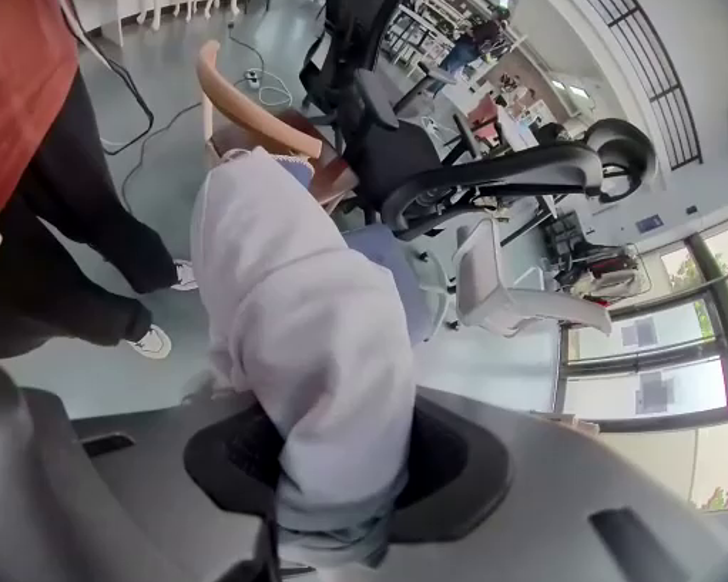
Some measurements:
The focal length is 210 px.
The distance between the lens and point (x=422, y=225) is 771 mm.
From the camera's viewpoint, the farther of point (x=403, y=98) and point (x=469, y=339) is point (x=469, y=339).
The camera's distance to point (x=425, y=226) comes out to 772 mm.
Depth-wise, of point (x=510, y=263) and point (x=515, y=143), the nearer is point (x=515, y=143).
From the viewpoint of this photo, point (x=500, y=326) is 943 mm away.
